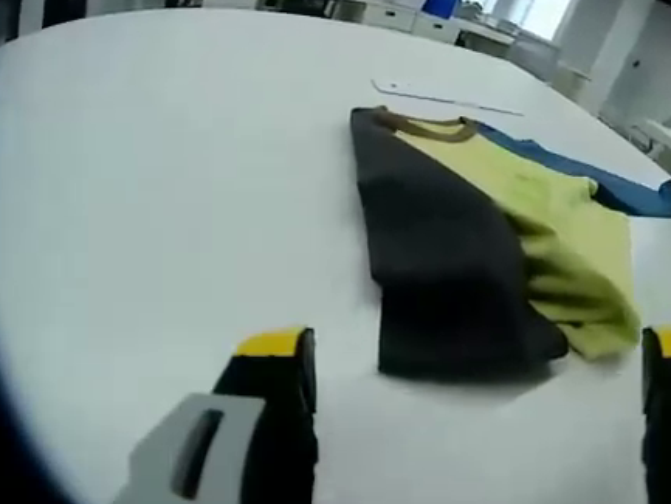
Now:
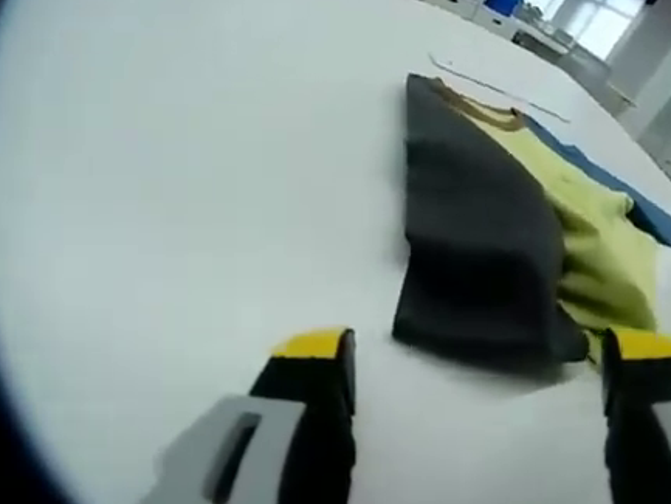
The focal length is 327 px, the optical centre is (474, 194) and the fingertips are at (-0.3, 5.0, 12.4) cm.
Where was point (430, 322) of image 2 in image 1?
[412, 352]
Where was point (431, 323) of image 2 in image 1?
[412, 352]
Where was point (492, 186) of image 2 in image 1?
[443, 211]
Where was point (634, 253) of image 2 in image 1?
[599, 238]
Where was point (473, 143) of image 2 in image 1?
[420, 169]
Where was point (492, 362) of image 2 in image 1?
[474, 376]
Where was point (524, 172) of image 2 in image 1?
[472, 188]
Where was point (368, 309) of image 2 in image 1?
[350, 351]
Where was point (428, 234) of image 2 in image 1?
[393, 271]
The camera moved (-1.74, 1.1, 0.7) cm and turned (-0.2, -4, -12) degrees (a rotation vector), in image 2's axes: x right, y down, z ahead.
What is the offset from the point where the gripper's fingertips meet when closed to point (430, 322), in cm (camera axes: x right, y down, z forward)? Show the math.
Same point in image 1: (412, 352)
Lens distortion: too large to triangulate
Estimated depth ≈ 14.1 cm
Right of the camera ≈ -2.0 cm
Down from the camera ≈ 5.9 cm
Offset = (right, down, depth) - fingertips = (-2.0, 5.9, 14.1) - (-0.3, 5.0, 12.4) = (-1.7, 0.9, 1.7) cm
Would the fingertips close on that exact spot? no
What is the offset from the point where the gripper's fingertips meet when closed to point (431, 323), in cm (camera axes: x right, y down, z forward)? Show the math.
Same point in image 1: (412, 352)
Lens distortion: too large to triangulate
Estimated depth ≈ 14.1 cm
Right of the camera ≈ -2.0 cm
Down from the camera ≈ 5.9 cm
Offset = (right, down, depth) - fingertips = (-2.0, 5.9, 14.1) - (-0.3, 5.0, 12.4) = (-1.7, 0.9, 1.7) cm
Would the fingertips close on that exact spot? no
